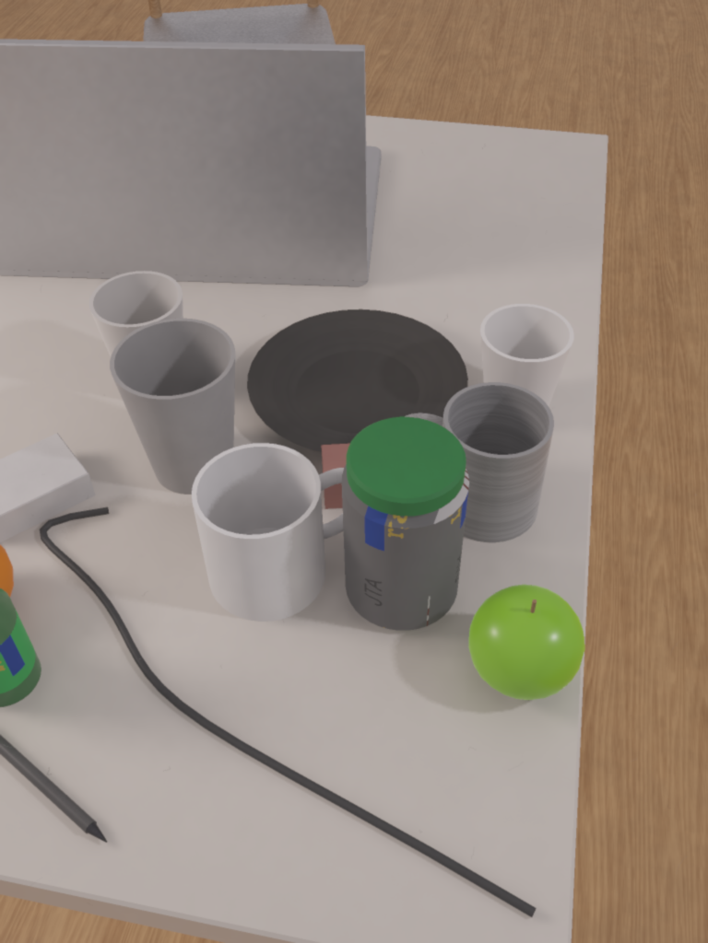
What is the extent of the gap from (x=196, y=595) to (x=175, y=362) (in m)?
0.17

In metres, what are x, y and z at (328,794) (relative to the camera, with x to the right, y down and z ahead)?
(-0.014, 0.182, 0.540)

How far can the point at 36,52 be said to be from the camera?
71.4 centimetres

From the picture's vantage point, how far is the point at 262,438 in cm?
74.2

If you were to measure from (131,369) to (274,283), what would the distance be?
0.24 m

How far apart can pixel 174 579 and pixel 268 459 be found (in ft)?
0.35

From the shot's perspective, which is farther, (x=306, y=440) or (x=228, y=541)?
(x=306, y=440)

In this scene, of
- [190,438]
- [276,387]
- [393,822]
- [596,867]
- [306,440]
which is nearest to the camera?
[393,822]

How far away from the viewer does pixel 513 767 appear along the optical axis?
0.56 m

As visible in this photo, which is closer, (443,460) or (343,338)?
(443,460)

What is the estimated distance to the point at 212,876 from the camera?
515 mm

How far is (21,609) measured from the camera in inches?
25.04

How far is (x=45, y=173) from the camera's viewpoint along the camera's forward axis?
2.622 ft

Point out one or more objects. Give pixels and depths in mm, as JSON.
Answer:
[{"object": "laptop", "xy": [186, 161], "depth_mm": 780}, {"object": "cup", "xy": [182, 418], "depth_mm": 635}]

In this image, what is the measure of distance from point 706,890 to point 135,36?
124.50 inches

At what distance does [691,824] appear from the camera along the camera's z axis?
1.41 metres

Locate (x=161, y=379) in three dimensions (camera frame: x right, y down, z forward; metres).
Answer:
(-0.140, -0.067, 0.698)

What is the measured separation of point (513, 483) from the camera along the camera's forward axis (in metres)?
0.63
